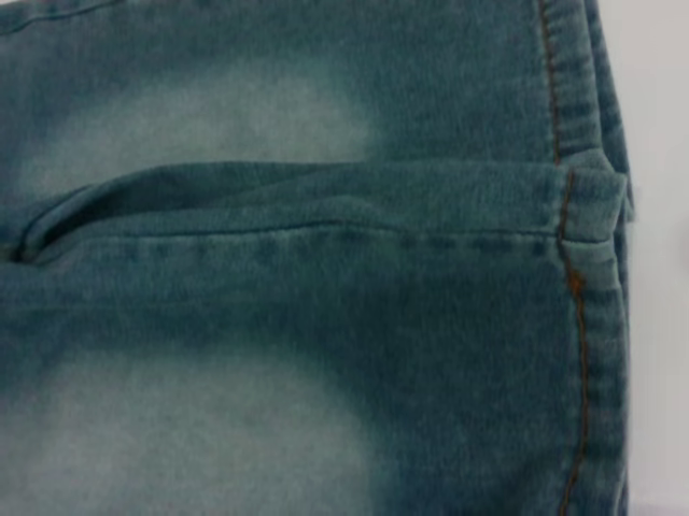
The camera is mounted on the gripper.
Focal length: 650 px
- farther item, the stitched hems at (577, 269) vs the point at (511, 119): The point at (511, 119)
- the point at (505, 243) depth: 8 inches
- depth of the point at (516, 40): 10 inches
